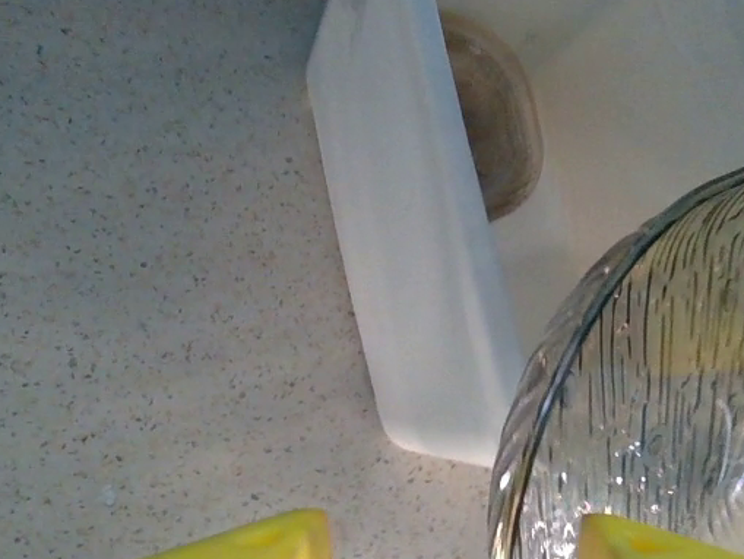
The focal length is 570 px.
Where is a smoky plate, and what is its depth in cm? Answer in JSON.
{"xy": [496, 123], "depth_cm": 42.6}
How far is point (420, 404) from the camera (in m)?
0.286
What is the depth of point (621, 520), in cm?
8.5
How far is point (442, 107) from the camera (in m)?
0.208
